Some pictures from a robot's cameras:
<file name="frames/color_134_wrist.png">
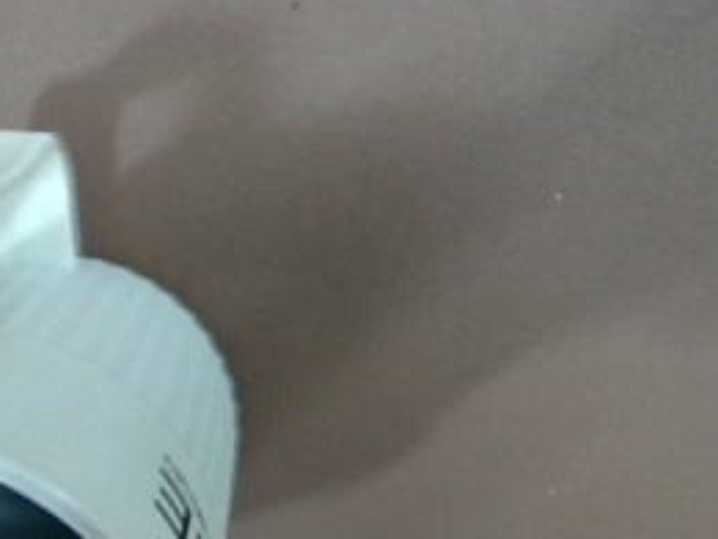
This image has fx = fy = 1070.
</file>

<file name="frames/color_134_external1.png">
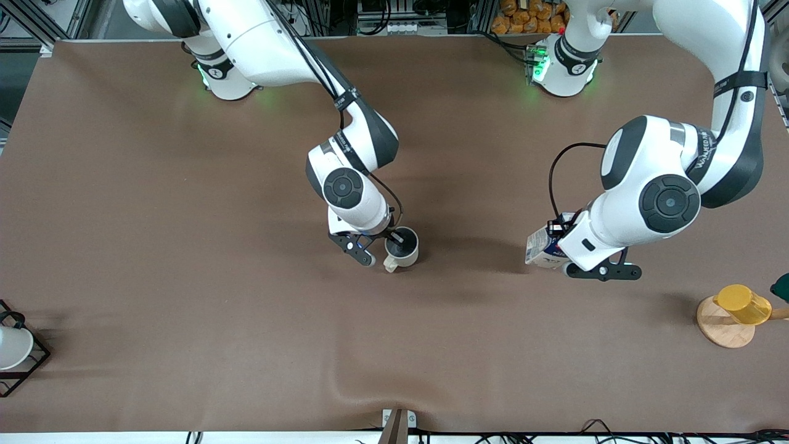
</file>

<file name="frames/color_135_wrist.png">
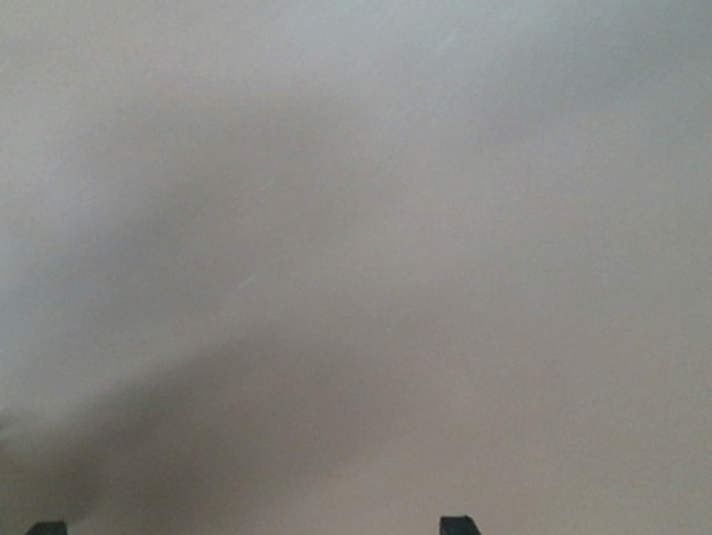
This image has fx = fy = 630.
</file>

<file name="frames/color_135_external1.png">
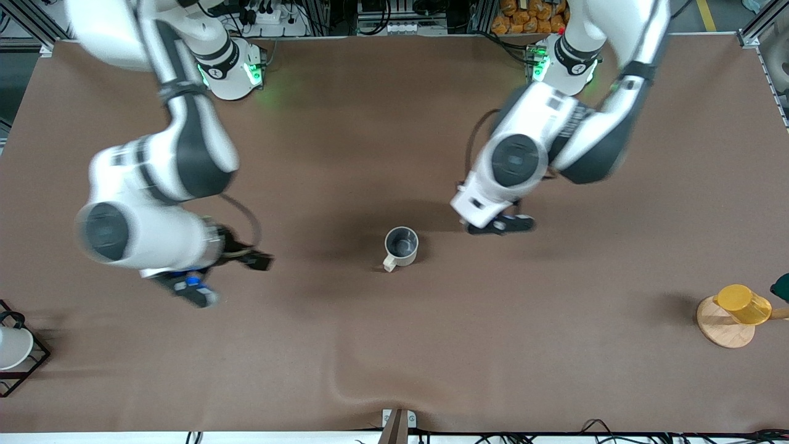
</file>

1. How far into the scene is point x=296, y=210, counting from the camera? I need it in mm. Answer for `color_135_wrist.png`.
approximately 386 mm
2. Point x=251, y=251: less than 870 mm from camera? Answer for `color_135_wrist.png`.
yes
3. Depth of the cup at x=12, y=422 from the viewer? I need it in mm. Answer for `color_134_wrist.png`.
approximately 136 mm
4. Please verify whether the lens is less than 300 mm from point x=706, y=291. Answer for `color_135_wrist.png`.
no
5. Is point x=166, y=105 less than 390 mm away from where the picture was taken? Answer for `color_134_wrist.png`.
yes
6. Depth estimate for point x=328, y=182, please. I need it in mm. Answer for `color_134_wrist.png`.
approximately 212 mm
